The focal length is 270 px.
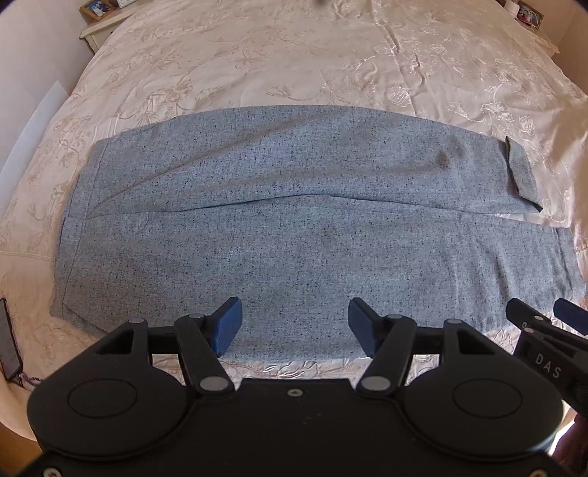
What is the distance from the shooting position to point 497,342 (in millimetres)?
286

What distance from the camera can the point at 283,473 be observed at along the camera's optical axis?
0.035 meters

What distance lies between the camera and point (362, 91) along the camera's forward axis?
17.11 inches

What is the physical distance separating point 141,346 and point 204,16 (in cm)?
92.7

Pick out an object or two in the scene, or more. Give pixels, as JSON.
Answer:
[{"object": "phone", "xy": [7, 348]}]

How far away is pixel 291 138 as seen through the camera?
0.387 m

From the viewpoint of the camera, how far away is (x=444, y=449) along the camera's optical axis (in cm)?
3.6

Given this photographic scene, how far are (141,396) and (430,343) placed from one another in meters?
0.098

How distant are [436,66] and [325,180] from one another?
1.465 feet

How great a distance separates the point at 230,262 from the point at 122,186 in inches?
9.09

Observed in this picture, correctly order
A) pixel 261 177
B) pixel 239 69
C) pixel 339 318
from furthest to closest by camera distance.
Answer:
pixel 239 69 → pixel 261 177 → pixel 339 318

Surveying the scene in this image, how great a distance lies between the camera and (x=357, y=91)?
1.424 ft

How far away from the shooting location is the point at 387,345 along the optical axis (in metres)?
0.080

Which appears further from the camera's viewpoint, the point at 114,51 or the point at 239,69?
the point at 114,51

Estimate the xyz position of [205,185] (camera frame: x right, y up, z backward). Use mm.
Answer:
(-127, 75, -356)

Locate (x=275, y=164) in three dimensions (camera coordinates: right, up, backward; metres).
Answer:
(-0.032, 0.106, -0.376)

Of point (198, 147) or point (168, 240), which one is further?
point (198, 147)

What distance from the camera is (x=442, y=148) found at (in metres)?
0.394
